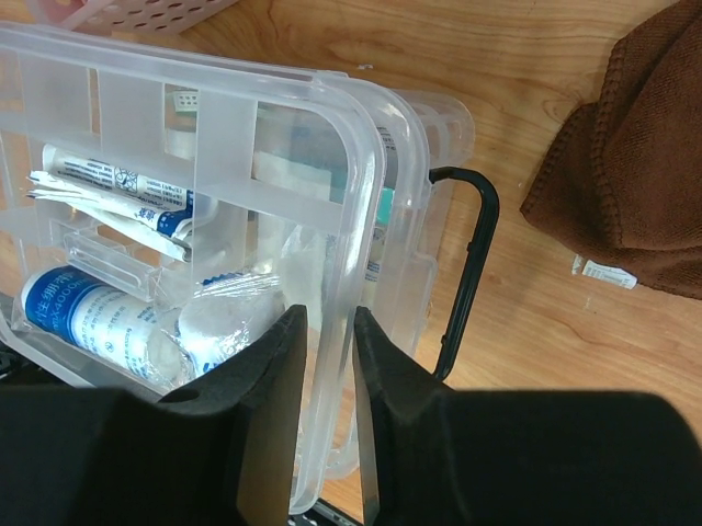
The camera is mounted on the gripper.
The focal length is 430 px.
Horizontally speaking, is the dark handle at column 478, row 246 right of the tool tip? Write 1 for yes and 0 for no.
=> 1
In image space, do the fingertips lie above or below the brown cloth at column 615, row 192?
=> Below
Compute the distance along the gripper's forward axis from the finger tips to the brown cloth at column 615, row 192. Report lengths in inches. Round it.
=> 2 in
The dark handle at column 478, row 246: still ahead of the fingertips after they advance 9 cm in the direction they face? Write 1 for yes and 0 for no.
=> 0
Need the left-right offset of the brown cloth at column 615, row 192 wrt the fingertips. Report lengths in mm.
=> Right: 119 mm
